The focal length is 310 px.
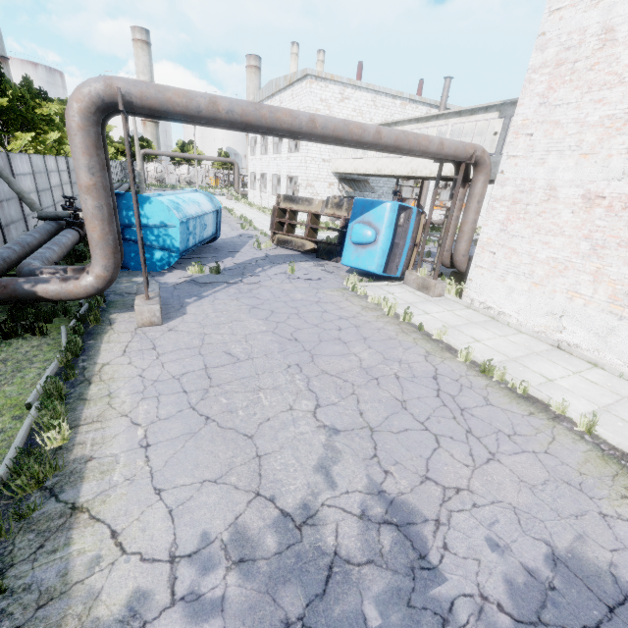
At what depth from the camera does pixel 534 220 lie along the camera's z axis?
30.7 feet

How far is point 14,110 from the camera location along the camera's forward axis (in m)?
19.5

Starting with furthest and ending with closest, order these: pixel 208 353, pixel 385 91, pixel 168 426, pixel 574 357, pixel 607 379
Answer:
1. pixel 385 91
2. pixel 574 357
3. pixel 607 379
4. pixel 208 353
5. pixel 168 426

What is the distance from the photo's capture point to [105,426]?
4.94 metres

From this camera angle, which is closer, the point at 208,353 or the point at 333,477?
the point at 333,477

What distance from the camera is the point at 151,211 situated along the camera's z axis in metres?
11.2

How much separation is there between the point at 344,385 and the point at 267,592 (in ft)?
12.3

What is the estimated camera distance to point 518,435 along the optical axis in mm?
5555

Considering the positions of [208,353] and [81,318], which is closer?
[208,353]

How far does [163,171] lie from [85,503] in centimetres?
7203

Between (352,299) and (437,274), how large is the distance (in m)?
3.69

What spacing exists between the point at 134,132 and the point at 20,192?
68.3 feet

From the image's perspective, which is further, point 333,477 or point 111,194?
point 111,194

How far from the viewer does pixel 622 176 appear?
24.6 ft

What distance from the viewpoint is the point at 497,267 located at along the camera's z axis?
34.5 feet

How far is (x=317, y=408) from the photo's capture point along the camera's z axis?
575 centimetres

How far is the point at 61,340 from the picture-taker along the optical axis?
714cm

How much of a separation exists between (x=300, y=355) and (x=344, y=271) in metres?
8.04

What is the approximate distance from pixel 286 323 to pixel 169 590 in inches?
251

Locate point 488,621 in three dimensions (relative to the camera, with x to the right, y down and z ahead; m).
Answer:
(1.72, 3.03, 3.09)

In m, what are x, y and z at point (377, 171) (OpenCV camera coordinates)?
(4.41, -9.95, 21.89)

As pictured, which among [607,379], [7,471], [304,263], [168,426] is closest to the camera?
[7,471]

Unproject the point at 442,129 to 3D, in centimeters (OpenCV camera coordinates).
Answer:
(851, -1230, 2088)
